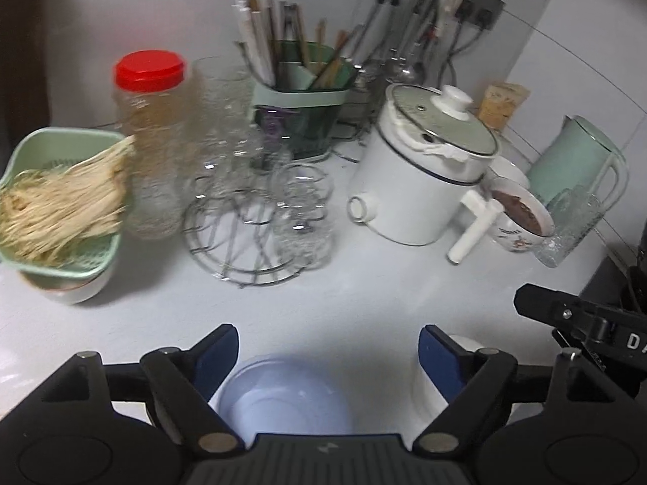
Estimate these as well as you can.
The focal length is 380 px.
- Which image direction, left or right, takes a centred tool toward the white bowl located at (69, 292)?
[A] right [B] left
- B
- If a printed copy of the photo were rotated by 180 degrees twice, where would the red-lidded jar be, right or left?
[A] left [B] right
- A
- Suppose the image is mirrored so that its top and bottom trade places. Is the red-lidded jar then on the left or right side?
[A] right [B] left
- B
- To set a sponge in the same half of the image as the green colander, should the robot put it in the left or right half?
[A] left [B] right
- A
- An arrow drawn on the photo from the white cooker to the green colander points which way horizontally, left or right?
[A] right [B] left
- B
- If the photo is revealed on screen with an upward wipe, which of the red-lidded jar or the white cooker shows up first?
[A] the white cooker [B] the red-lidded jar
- A
